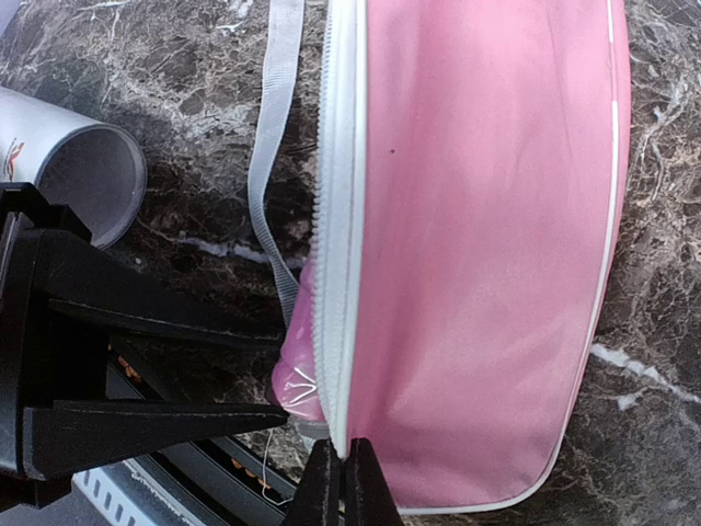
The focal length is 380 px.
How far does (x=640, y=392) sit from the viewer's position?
11.0cm

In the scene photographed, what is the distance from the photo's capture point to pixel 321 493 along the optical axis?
67mm

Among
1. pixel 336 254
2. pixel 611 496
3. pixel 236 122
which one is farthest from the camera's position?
pixel 236 122

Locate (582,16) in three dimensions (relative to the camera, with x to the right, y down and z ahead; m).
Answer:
(0.105, -0.108, 0.115)

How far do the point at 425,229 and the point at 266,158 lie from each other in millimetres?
86

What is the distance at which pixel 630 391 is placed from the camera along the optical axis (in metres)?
0.111

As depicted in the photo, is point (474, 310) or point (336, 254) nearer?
point (336, 254)

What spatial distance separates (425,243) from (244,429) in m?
0.078

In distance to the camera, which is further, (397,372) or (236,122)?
(236,122)

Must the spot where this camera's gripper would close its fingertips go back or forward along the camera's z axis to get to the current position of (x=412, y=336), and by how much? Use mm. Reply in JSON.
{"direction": "forward", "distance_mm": 20}

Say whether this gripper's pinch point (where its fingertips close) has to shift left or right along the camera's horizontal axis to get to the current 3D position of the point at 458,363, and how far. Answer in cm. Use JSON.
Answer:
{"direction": "right", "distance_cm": 3.8}

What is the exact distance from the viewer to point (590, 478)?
0.365 feet

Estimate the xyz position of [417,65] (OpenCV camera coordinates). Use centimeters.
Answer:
(2.3, -5.9, 10.0)

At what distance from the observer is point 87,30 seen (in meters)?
0.226

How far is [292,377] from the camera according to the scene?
109mm

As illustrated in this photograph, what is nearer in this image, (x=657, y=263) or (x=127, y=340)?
(x=657, y=263)

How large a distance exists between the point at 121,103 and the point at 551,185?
241 mm

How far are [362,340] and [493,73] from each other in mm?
104

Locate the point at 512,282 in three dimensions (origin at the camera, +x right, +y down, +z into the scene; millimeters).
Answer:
(57, 6, 117)

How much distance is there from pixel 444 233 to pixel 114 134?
6.18 inches

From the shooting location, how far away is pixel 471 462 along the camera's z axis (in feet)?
0.376

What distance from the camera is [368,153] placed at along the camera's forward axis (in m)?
0.083

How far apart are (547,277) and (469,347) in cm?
3.7

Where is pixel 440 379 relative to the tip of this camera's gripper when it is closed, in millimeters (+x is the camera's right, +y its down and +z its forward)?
(33, -14, 23)

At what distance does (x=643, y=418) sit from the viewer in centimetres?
10.8

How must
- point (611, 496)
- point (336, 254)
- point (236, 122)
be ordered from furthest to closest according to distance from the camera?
point (236, 122)
point (611, 496)
point (336, 254)

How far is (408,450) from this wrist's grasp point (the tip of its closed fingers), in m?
0.033
